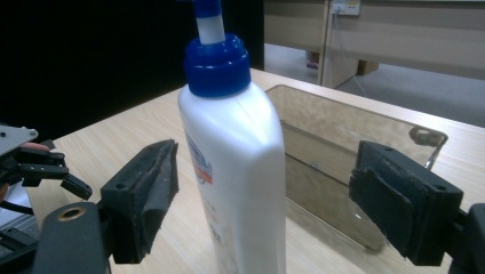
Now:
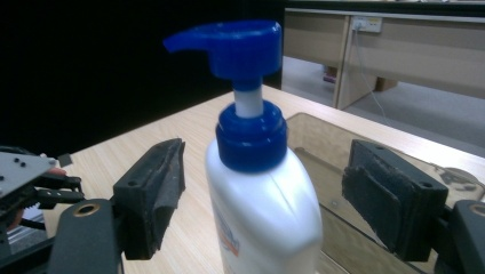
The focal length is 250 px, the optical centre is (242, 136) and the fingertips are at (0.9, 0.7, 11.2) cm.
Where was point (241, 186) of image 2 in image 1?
[209, 110]
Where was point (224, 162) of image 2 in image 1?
[193, 91]
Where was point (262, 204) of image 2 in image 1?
[228, 124]
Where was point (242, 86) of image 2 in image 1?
[203, 13]
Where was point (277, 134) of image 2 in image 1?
[238, 58]
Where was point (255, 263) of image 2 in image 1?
[226, 183]
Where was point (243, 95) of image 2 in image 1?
[204, 22]
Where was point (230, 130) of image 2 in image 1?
[196, 56]
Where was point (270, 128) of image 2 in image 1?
[231, 50]
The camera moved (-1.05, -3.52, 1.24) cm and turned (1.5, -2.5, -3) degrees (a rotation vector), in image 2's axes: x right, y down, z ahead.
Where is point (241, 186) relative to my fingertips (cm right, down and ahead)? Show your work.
Match in image 1: (209, 110)
Lens distortion: small
With the camera's turn undone = (209, 110) rotated by (-1.5, 2.5, 3) degrees = (221, 115)
Shift in y = 115 − 186 = -71 px
Pixels from centre = 115 − 136 = -21 px
Depth = (focal length × move down − pixels from centre × move ahead) / shift = (250 × (-3.52) − (-21) × 1.24) / (-71) = (-880 − (-26.04)) / (-71) = -853.96 / (-71) = 12.0 cm
Right of the camera = (x − centre x) × depth / focal length = (241 − 242) × 12.0 / 250 = 0.0 cm
Down from the camera = (y − centre y) × depth / focal length = (186 − 136) × 12.0 / 250 = 2.4 cm
Offset = (right, down, depth) − fingertips = (0.0, 2.4, 12.0) − (0.9, 0.7, 11.2) = (-0.9, 1.7, 0.8) cm
Would the fingertips close on that exact spot? no
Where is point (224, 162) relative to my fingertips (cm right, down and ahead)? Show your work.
Match in image 1: (193, 91)
Lens distortion: small
With the camera's turn undone = (193, 91) rotated by (-1.5, 2.5, 3) degrees = (207, 96)
Shift in y = 96 − 162 = -66 px
Pixels from centre = 96 − 136 = -40 px
Depth = (focal length × move down − pixels from centre × move ahead) / shift = (250 × (-3.52) − (-40) × 1.24) / (-66) = (-880 − (-49.6)) / (-66) = -830.4 / (-66) = 12.6 cm
Right of the camera = (x − centre x) × depth / focal length = (224 − 242) × 12.6 / 250 = -0.9 cm
Down from the camera = (y − centre y) × depth / focal length = (162 − 136) × 12.6 / 250 = 1.3 cm
Offset = (right, down, depth) − fingertips = (-0.9, 1.3, 12.6) − (0.9, 0.7, 11.2) = (-1.8, 0.6, 1.4) cm
Would the fingertips close on that exact spot? maybe
